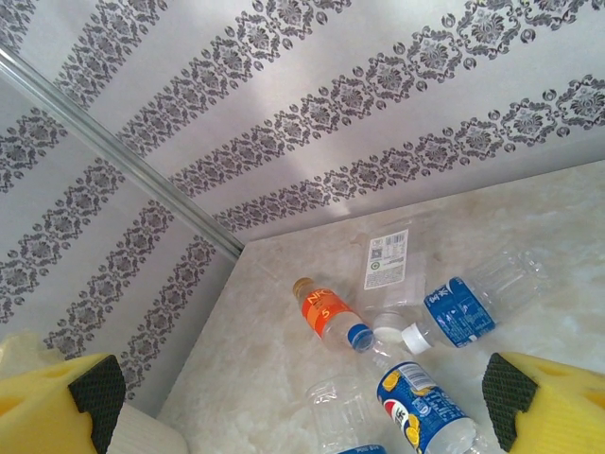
Query: How far must I translate sideways so my jaws align with the orange-label bottle at column 322, row 305?
Result: right by 0.028 m
Query: Sideways adjustment for the white cap at column 414, row 340?
Result: right by 0.121 m
Query: What's the approach distance from the fingertips to the orange-label bottle at column 322, row 305?
Result: 0.343 m
